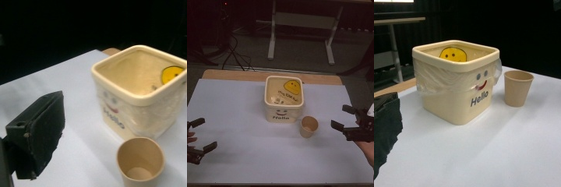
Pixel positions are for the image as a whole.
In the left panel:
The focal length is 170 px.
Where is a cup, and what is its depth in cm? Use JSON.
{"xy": [140, 161], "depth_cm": 31.1}
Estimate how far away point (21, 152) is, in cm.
6.4
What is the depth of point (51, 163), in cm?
34.3
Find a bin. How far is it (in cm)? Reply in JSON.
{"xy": [140, 89], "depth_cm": 45.9}
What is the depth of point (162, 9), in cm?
154.8
